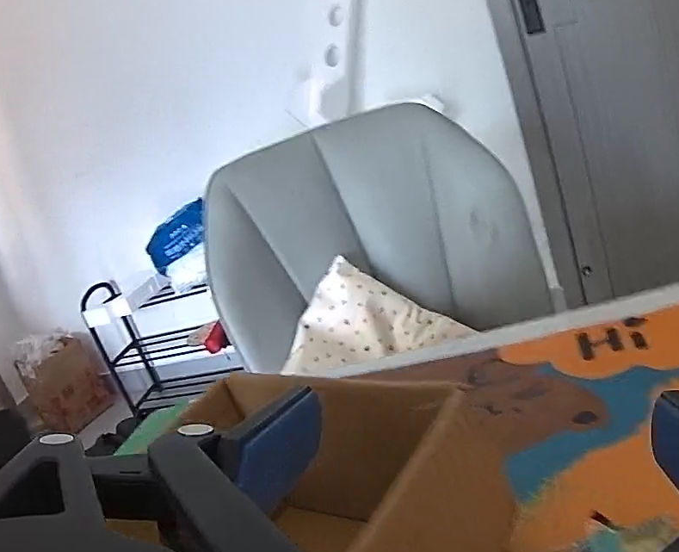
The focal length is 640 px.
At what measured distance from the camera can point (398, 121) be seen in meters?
0.947

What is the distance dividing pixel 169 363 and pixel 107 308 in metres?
0.400

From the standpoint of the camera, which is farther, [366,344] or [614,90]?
[614,90]

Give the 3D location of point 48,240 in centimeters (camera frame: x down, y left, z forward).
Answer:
(-12.3, 117.8, 239.1)

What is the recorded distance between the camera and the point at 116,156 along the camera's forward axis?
2.151 metres

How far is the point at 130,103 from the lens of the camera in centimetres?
205.9

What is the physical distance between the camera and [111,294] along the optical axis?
7.738 ft

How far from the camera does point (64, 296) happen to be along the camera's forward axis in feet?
8.130

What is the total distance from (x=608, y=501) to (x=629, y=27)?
5.378 feet

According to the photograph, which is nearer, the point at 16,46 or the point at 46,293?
the point at 16,46

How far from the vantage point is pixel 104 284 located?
2339mm

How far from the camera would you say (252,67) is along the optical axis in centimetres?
189.7

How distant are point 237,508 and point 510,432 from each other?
13.24 inches

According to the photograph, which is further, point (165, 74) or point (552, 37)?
point (165, 74)

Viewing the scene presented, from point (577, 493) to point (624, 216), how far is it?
1.664m

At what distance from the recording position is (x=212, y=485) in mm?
82

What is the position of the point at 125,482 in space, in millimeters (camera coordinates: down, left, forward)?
(31, 34, 91)

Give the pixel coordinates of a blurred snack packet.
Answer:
(614, 540)
